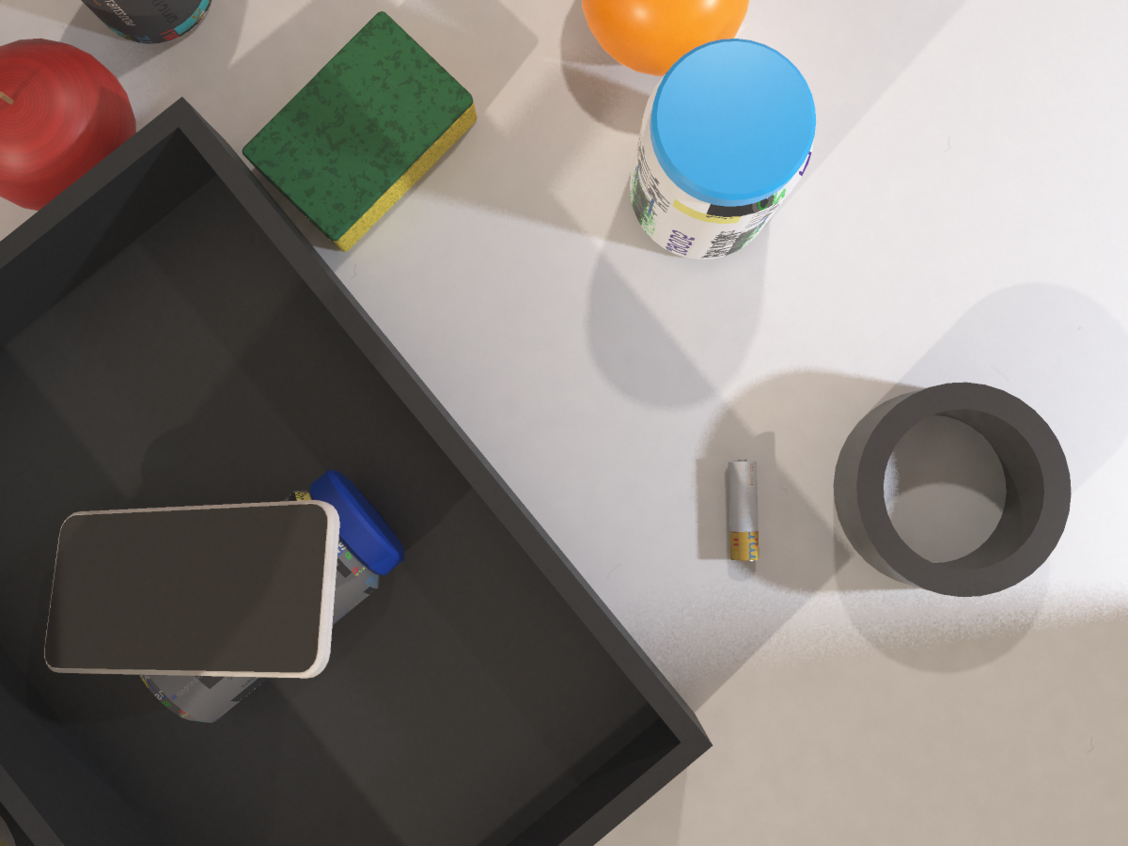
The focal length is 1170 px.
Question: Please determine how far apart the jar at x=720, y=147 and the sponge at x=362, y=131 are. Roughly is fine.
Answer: 19 cm

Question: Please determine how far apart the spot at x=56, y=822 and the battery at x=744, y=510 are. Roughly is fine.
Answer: 35 cm

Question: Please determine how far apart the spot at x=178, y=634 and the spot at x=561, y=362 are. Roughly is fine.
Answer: 23 cm

